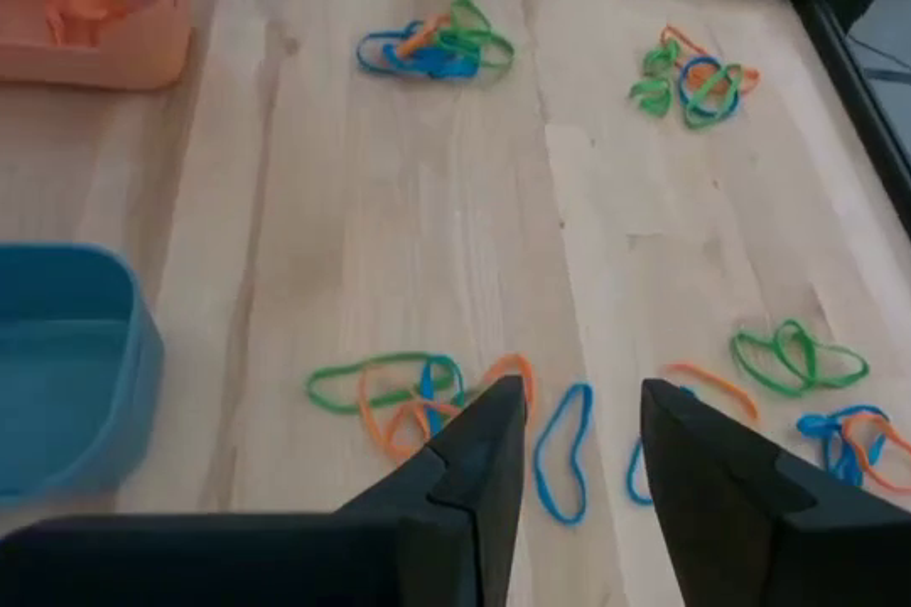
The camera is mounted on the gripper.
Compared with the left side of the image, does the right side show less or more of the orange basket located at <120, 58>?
less
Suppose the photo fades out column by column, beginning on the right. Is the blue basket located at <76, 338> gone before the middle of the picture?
no
